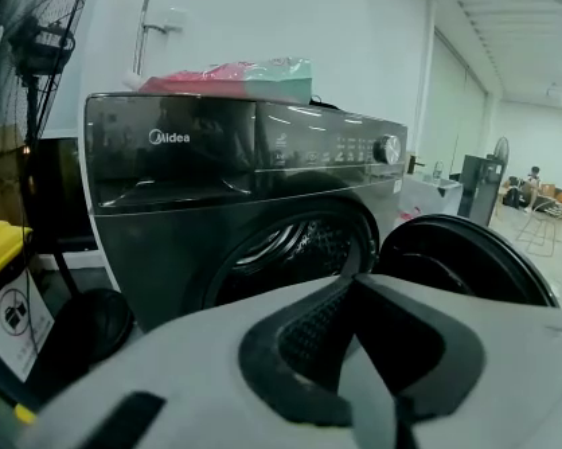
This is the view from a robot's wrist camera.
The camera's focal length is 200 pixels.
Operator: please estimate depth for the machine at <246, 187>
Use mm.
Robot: Approximately 274 millimeters
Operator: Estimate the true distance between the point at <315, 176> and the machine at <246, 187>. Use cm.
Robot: Approximately 10.6 centimeters
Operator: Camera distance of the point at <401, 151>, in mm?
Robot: Approximately 389 millimeters
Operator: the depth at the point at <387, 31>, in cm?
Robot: Approximately 89.8 centimeters
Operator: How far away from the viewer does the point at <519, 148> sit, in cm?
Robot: Approximately 238.4 centimeters
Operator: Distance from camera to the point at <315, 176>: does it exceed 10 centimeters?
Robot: Yes
